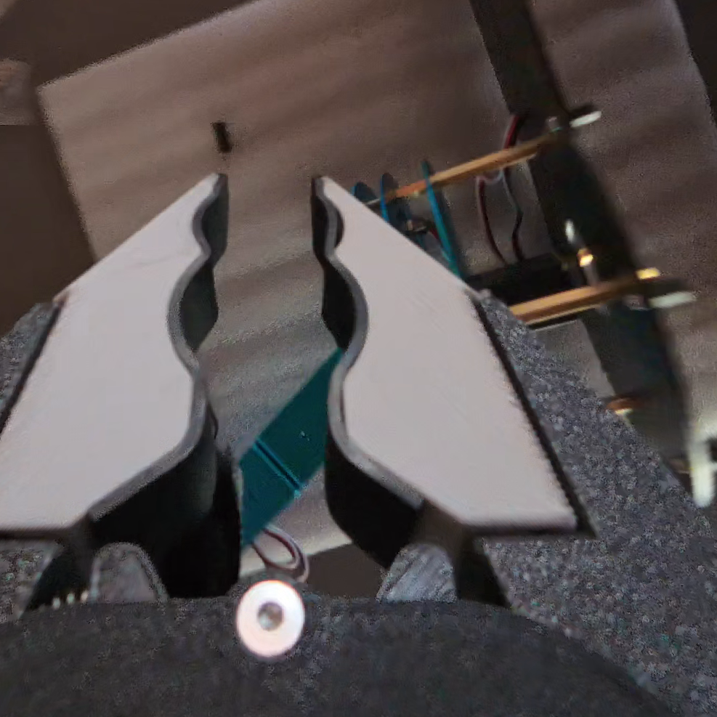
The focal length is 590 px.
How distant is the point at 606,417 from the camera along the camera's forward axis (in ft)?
0.274

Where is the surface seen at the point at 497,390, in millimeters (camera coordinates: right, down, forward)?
(18, 3, 85)

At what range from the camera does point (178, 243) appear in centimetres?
10.2

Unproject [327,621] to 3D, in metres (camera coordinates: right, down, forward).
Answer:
(-0.004, 0.022, 0.057)

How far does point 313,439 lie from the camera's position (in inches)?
9.14

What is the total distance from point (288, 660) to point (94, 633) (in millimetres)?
17

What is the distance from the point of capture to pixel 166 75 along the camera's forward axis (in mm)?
268

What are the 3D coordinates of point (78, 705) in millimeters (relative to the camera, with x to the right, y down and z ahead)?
(-23, 26, 50)

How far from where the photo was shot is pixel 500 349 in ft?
0.296

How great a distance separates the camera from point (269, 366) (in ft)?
1.008

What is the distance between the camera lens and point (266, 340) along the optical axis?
304 millimetres

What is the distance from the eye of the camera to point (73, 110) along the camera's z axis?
270 mm

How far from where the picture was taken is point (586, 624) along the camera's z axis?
6.5cm
